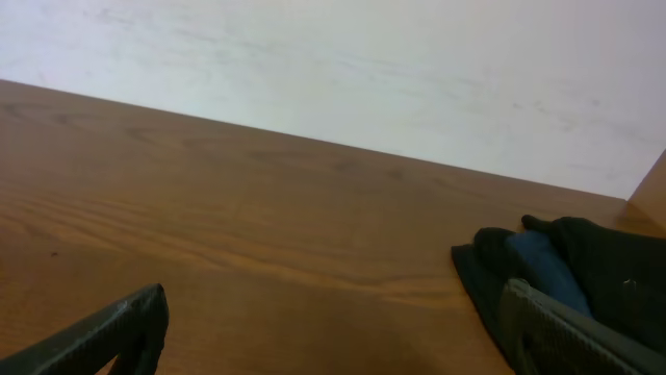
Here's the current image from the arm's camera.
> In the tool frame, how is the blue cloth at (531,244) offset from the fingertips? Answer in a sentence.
The hand-frame displacement from the fingertips to the blue cloth at (531,244) is 238 mm right, 158 mm down and 265 mm forward.
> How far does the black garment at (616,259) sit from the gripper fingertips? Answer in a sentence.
From the end effector fingertips to the black garment at (616,259) it is 425 mm.
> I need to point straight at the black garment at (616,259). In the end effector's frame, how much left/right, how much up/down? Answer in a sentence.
Aligning the claw with the black garment at (616,259) in the gripper's own frame takes 317 mm right and 158 mm down.
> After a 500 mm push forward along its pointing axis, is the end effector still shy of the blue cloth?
nope
